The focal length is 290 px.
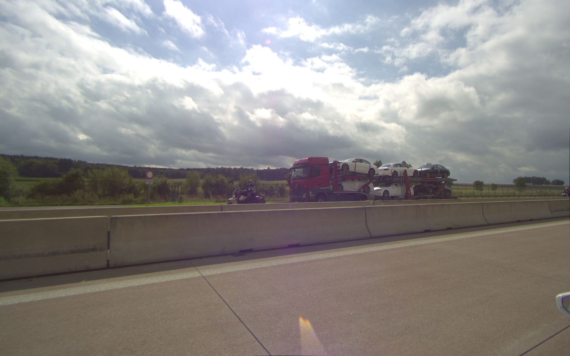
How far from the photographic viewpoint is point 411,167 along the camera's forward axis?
91.5 ft

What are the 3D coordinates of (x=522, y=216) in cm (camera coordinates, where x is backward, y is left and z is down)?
(-1249, -1007, 147)

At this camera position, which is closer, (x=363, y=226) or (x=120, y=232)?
(x=120, y=232)

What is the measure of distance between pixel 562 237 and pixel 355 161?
16520 millimetres

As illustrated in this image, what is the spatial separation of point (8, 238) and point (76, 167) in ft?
209

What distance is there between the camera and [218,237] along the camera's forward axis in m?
5.90

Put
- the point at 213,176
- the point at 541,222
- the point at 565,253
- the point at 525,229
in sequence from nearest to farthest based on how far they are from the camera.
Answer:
the point at 565,253 < the point at 525,229 < the point at 541,222 < the point at 213,176

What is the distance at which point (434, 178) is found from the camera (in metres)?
29.2

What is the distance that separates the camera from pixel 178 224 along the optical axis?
553 cm

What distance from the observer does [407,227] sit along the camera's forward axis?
8.69m

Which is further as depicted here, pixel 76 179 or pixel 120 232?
pixel 76 179

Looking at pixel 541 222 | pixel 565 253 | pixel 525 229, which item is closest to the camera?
pixel 565 253

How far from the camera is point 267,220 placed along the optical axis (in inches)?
256

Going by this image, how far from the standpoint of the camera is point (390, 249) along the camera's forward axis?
6432 mm

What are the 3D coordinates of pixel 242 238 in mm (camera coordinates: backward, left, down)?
(-6143, 939, 1175)

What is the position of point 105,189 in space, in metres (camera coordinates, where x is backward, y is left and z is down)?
(-58.23, 36.27, 1.84)

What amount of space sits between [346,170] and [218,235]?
1844cm

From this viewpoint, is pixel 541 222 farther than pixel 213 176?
No

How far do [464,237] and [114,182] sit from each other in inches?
2501

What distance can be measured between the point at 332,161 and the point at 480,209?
40.4 ft

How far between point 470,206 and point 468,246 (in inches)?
178

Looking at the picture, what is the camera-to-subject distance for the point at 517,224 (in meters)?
10.4

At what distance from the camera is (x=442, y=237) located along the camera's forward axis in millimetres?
7930
